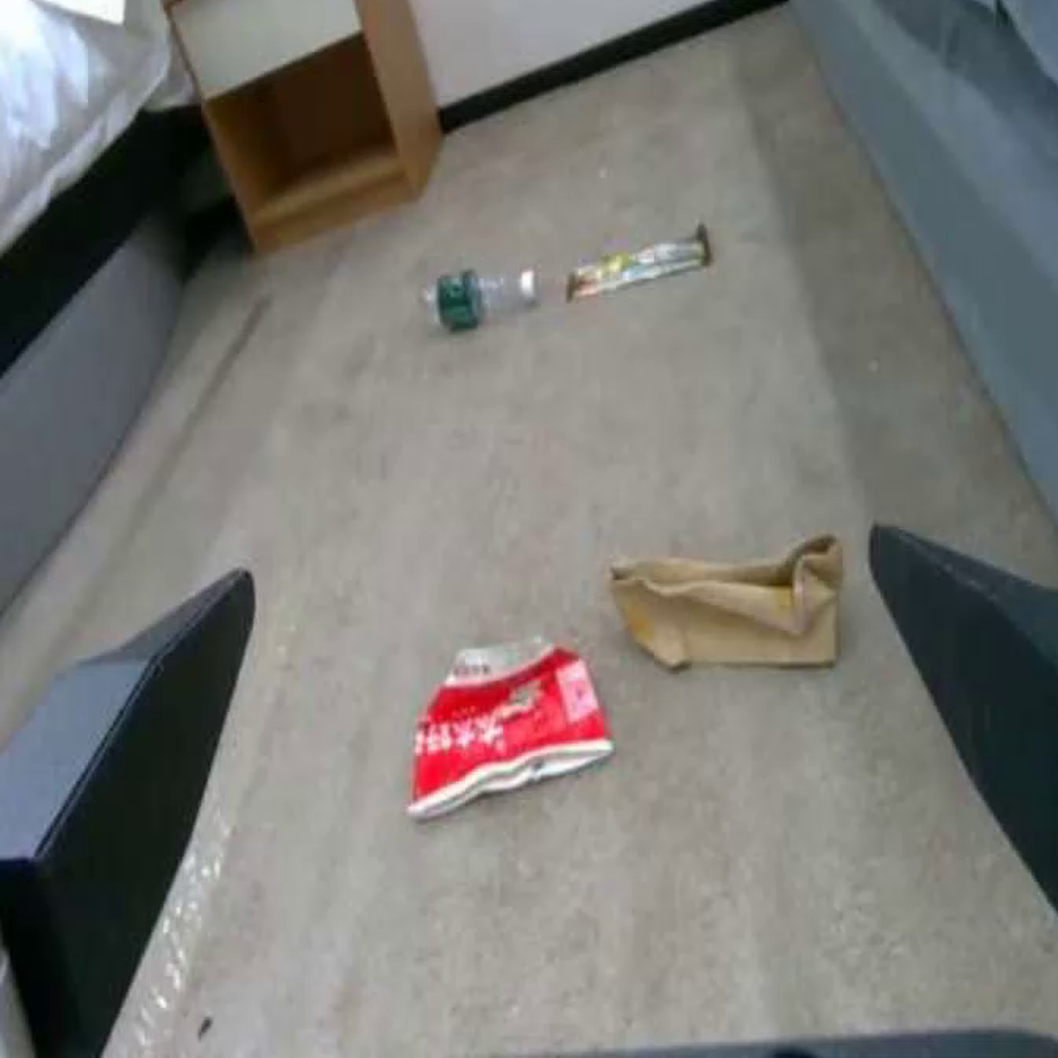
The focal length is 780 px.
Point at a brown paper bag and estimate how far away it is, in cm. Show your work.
Position in the image: (694, 612)
Endpoints: (615, 603), (837, 601)
Apparent span = √((837 − 615)² + (603 − 601)²) = 222 px
True span ≈ 17.1 cm
Depth = focal length × true span / apparent span = 780 × 17.1 / 222 = 60.1 cm
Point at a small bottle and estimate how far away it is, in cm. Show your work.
Position in the image: (464, 301)
Endpoints: (426, 309), (537, 285)
Apparent span = √((537 − 426)² + (309 − 285)²) = 114 px
True span ≈ 16.8 cm
Depth = focal length × true span / apparent span = 780 × 16.8 / 114 = 114.9 cm
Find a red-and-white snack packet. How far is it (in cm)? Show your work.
Position in the image: (516, 717)
Endpoints: (414, 745), (592, 686)
Apparent span = √((592 − 414)² + (745 − 686)²) = 188 px
True span ≈ 15.2 cm
Depth = focal length × true span / apparent span = 780 × 15.2 / 188 = 63.1 cm
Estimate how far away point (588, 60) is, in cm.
177.2
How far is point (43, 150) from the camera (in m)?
1.18
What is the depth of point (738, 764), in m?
0.56
